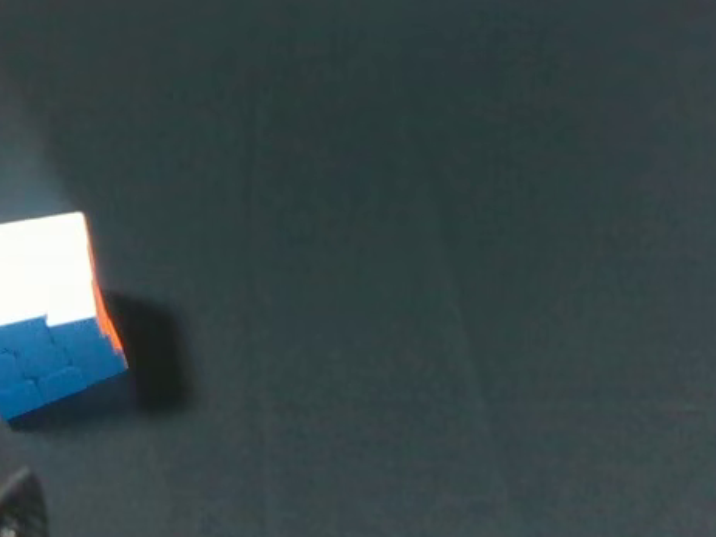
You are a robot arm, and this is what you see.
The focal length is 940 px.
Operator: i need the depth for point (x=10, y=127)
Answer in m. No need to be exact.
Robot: 0.52 meters
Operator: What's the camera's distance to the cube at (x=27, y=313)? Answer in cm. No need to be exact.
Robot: 37 centimeters
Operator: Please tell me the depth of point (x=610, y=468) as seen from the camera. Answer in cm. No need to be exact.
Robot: 40 centimeters
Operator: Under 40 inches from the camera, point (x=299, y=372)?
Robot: Yes
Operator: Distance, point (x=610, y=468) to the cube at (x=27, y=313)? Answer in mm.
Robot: 245 millimeters
